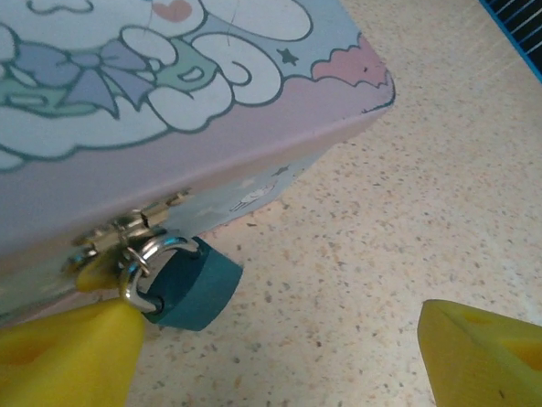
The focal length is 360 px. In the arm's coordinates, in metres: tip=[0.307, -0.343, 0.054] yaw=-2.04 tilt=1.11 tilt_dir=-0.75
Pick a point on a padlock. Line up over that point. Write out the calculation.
Padlock: at (193, 287)
Spot straight below the gripper: (222, 339)
Gap right in the image ~ -0.023 m
Gap up in the image ~ 0.005 m
Image right, in the arm's axes = (cos(yaw), sin(yaw)) = (cos(-2.04), sin(-2.04)) = (-0.452, -0.892)
Image up, in the arm's axes = (-sin(yaw), cos(yaw)) = (0.892, -0.452)
Move = gap right * image right + gap up * image up = -0.023 * (-0.452, -0.892) + 0.005 * (0.892, -0.452) = (0.015, 0.018) m
Target = tip + move = (0.307, -0.343) + (0.015, 0.018) = (0.322, -0.325) m
Distance to move = sqrt(0.015**2 + 0.018**2) = 0.023 m
Lined up before the move (within 0.02 m)? 0.023 >= 0.02, so no
